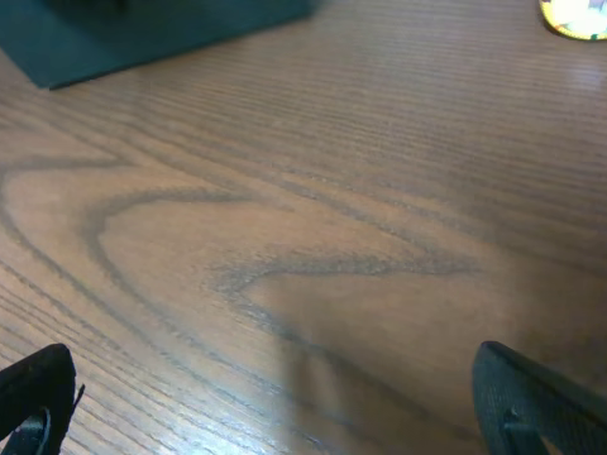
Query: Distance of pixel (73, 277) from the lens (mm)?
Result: 211 millimetres
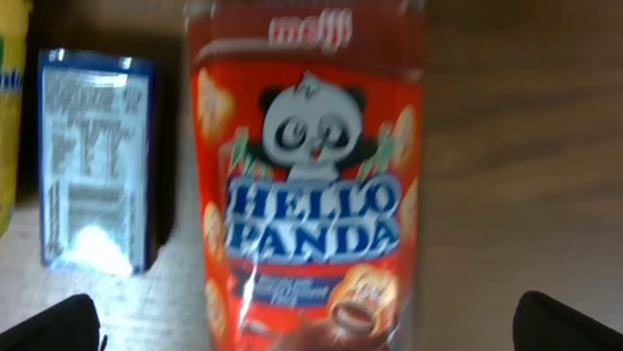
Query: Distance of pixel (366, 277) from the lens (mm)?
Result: 138 millimetres
